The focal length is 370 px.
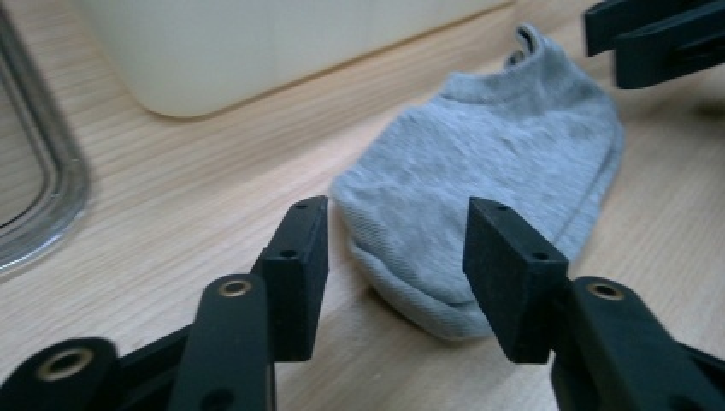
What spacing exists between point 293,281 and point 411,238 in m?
0.049

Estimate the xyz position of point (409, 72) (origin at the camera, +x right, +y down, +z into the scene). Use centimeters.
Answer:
(2.6, -7.4, 20.7)

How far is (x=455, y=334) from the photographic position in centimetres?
10.8

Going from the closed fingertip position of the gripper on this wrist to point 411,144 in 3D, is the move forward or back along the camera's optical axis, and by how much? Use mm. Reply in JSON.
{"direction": "forward", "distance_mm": 33}

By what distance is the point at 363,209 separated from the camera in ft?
0.377

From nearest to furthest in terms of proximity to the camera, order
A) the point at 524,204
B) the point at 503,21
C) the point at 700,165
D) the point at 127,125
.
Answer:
the point at 524,204 → the point at 127,125 → the point at 700,165 → the point at 503,21

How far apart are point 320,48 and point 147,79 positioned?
0.077m

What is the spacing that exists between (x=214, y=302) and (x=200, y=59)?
0.377ft

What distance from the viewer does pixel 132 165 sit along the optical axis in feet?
0.483

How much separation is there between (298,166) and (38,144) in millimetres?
101

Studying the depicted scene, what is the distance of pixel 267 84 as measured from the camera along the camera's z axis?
0.173 m

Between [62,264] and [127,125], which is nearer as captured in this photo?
[62,264]

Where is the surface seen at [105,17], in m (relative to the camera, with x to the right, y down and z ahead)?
(-0.091, -0.066, 0.129)

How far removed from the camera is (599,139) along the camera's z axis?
0.172 metres

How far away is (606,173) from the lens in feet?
0.545

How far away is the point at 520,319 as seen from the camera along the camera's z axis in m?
0.072

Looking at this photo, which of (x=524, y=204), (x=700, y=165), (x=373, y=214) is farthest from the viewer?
(x=700, y=165)

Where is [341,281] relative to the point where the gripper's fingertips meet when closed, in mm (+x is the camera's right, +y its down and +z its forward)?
(-17, 17, 8)

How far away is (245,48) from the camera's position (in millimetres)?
152

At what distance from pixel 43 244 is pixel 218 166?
62mm

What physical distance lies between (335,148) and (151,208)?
0.252 feet

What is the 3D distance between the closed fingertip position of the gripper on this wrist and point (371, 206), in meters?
0.011

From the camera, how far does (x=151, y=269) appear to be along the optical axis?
0.122 metres

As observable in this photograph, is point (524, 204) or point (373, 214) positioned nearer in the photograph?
point (373, 214)

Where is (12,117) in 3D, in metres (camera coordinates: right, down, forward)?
(-0.147, -0.037, 0.155)

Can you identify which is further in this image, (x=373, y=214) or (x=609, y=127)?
(x=609, y=127)

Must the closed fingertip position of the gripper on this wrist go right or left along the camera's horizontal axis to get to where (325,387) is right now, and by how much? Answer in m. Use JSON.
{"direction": "left", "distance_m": 0.020}
